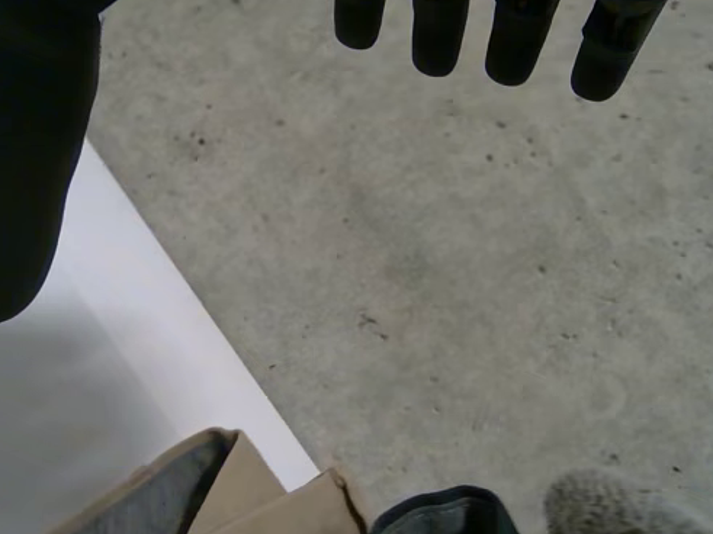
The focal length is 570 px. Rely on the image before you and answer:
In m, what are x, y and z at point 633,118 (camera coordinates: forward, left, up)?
(0.461, -0.219, 0.118)

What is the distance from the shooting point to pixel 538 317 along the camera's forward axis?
1.547 feet

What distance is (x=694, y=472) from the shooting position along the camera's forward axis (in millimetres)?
476

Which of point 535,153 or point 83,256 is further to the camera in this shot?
point 535,153

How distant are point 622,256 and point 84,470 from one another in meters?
0.416

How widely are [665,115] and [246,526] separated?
448 mm

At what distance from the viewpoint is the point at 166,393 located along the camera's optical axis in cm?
31.3

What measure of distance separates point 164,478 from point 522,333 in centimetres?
33.6

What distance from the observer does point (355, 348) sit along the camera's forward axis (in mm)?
476

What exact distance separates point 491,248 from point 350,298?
0.121m

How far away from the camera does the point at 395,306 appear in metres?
0.474

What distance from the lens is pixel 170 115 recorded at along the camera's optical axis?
468 mm

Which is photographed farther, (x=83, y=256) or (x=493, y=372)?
(x=493, y=372)

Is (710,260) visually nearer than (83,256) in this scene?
No

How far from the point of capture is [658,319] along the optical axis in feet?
1.541

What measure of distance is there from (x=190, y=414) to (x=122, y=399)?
2.44 inches

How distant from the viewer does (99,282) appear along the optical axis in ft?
1.058

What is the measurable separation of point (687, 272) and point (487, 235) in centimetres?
16.2

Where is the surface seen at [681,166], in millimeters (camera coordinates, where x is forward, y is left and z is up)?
(462, -257, 80)

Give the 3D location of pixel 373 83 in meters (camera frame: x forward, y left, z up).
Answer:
(0.463, -0.014, 0.148)

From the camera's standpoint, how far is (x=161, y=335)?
1.173 ft
